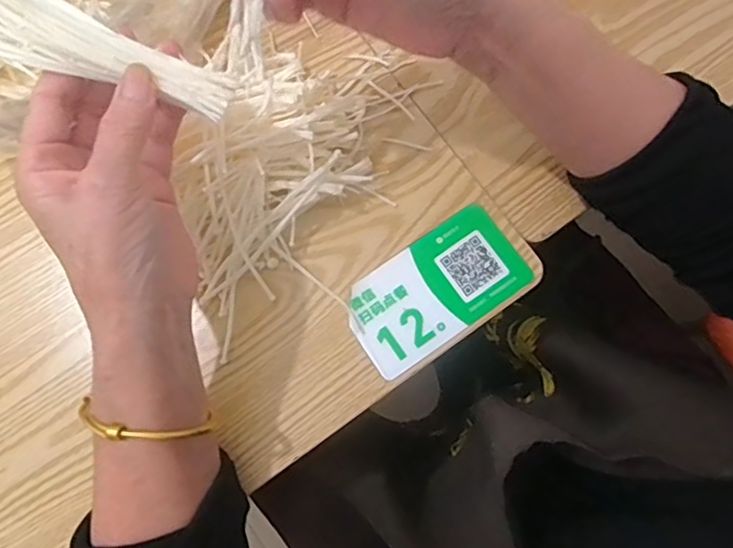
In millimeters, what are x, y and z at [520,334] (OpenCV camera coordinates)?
(121, 48, 465)

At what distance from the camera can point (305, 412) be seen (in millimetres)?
348

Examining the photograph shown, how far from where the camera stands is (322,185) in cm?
34.6

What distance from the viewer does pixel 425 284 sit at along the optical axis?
358 millimetres

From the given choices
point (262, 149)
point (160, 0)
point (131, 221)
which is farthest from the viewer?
point (160, 0)

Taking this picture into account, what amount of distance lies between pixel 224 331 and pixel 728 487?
0.862 ft

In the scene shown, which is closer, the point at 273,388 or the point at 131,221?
the point at 131,221

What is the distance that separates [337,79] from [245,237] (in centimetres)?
12.4

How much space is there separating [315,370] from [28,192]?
0.577 ft

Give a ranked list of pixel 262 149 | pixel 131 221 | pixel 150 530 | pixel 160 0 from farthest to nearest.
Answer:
pixel 160 0 → pixel 262 149 → pixel 150 530 → pixel 131 221

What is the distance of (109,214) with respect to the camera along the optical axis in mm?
246

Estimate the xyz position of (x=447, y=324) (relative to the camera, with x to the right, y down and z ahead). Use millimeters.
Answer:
(48, 30, 352)

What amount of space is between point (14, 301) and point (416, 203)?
10.09 inches

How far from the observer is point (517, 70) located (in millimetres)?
278

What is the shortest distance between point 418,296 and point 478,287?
0.037m

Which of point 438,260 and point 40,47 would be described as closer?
point 40,47

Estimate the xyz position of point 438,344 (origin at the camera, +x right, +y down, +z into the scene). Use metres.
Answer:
(0.043, 0.042, 0.350)

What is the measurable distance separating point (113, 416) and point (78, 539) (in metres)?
0.067

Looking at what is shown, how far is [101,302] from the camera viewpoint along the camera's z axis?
0.837ft

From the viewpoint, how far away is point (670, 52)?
1.271 ft

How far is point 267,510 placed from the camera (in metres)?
0.603

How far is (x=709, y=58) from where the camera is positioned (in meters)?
0.386
